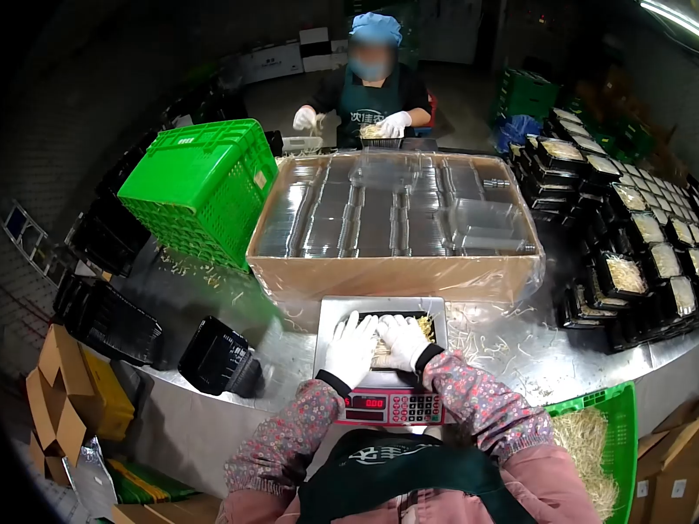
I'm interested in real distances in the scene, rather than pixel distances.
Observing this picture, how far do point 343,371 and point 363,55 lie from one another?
1032 millimetres

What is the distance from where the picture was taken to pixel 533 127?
1.916 m

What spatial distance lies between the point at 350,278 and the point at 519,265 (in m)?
0.415

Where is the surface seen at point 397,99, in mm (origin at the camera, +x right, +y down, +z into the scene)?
(191, -710, 1007)

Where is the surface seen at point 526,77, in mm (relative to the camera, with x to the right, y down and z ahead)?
(1905, -2086, 1973)

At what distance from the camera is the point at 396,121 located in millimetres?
904

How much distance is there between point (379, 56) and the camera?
0.786m

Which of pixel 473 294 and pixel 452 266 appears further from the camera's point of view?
pixel 473 294

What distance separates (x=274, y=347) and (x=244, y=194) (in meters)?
0.451

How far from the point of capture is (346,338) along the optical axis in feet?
1.638

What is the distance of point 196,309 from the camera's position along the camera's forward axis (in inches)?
31.69

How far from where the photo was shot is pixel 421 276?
24.39 inches

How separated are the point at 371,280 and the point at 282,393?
37.7 centimetres

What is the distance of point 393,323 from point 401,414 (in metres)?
0.225

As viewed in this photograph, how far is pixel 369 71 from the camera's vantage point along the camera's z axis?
852 millimetres

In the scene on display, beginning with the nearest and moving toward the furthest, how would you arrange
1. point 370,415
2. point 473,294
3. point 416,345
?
1. point 416,345
2. point 370,415
3. point 473,294

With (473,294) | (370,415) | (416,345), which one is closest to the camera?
(416,345)

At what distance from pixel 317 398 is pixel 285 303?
0.408 metres

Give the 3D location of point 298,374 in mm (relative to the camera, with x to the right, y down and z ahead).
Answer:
(-139, 293, 652)

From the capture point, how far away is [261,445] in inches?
13.05

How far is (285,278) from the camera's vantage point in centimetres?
66.3
